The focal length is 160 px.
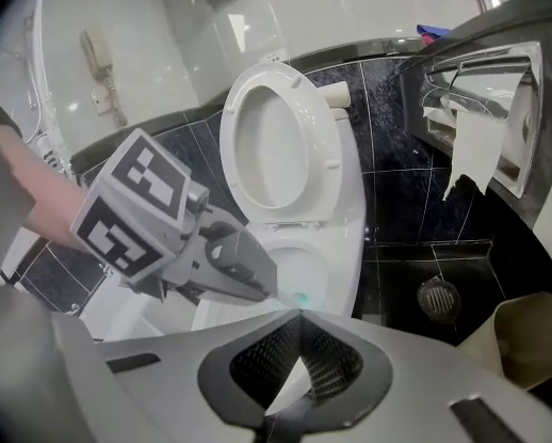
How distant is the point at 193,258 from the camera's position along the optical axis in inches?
5.22

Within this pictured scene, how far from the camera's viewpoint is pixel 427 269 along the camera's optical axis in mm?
524

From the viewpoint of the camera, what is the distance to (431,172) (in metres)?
0.43

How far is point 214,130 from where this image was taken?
2.324 ft

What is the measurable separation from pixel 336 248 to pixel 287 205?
0.16 meters

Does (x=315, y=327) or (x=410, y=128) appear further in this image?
(x=410, y=128)

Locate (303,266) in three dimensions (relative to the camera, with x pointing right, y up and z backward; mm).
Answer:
(84, -143, -492)

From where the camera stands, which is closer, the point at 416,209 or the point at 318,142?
the point at 318,142

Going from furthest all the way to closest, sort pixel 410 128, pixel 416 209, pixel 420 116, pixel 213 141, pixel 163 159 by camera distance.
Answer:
pixel 213 141, pixel 416 209, pixel 410 128, pixel 420 116, pixel 163 159

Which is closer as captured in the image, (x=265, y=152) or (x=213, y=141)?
(x=265, y=152)

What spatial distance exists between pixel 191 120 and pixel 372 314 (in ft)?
3.68

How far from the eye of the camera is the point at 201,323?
342 millimetres

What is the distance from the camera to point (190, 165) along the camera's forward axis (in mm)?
637

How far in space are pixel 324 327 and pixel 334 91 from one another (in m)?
0.57

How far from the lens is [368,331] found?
0.203 feet

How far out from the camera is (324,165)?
0.34 meters

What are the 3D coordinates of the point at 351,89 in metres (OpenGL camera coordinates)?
(0.231, 0.442, -0.407)

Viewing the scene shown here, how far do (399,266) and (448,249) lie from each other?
0.30 meters

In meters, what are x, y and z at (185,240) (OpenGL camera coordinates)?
(-0.079, -0.016, -0.133)

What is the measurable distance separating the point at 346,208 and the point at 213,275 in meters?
0.43

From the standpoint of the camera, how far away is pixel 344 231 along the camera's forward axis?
0.40 m

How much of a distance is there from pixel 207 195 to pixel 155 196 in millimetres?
58

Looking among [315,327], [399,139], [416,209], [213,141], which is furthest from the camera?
[213,141]
